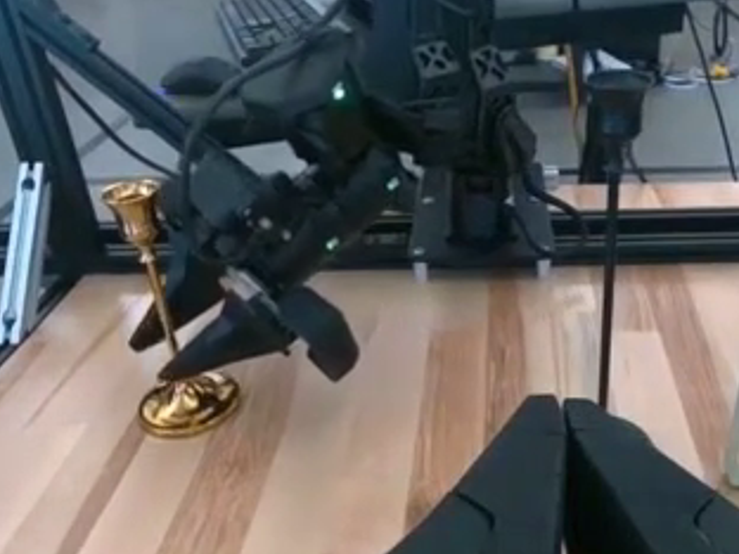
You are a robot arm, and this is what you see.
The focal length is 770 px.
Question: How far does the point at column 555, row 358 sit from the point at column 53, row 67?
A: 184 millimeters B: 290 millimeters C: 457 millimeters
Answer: C

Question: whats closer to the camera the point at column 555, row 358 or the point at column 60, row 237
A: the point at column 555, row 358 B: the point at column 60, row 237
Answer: A

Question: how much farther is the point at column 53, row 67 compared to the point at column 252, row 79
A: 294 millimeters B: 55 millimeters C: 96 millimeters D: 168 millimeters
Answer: D

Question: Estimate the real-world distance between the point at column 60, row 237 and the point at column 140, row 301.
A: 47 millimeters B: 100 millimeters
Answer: B

